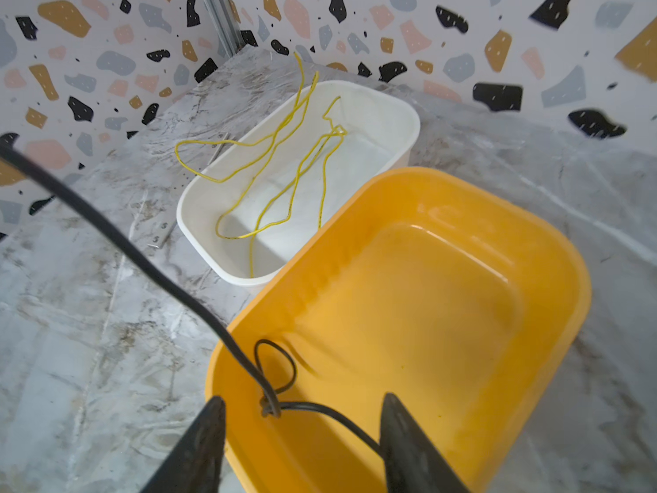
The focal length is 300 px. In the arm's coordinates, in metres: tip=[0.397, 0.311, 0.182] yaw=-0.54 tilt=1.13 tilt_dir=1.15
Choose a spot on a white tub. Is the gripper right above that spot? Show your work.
White tub: pixel (378, 120)
Going straight down, the gripper lands at: (350, 448)
Error right in the picture ≈ 0.067 m
Error up in the picture ≈ 0.286 m
Picture right, in the arm's axes = (cos(yaw), sin(yaw)) = (cos(-0.54), sin(-0.54)) = (0.858, -0.514)
Picture up, in the arm's axes = (-sin(yaw), cos(yaw)) = (0.514, 0.858)
Move = error right × picture right + error up × picture up = 0.067 × (0.858, -0.514) + 0.286 × (0.514, 0.858) = (0.204, 0.211) m
Goal = tip + move = (0.397, 0.311) + (0.204, 0.211) = (0.601, 0.522) m
Length of the move = √(0.204² + 0.211²) = 0.293 m
Lined up (within 0.02 m)? 0.293 ≥ 0.02, so no
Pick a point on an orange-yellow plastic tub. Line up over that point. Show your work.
Orange-yellow plastic tub: pixel (429, 302)
Going straight down, the gripper lands at: (350, 448)
Error right in the picture ≈ 0.078 m
Error up in the picture ≈ 0.096 m
Picture right, in the arm's axes = (cos(yaw), sin(yaw)) = (cos(-0.54), sin(-0.54)) = (0.858, -0.514)
Picture up, in the arm's axes = (-sin(yaw), cos(yaw)) = (0.514, 0.858)
Move = error right × picture right + error up × picture up = 0.078 × (0.858, -0.514) + 0.096 × (0.514, 0.858) = (0.116, 0.042) m
Goal = tip + move = (0.397, 0.311) + (0.116, 0.042) = (0.513, 0.353) m
Length of the move = √(0.116² + 0.042²) = 0.123 m
Already lined up (within 0.02 m)? 0.123 ≥ 0.02, so no
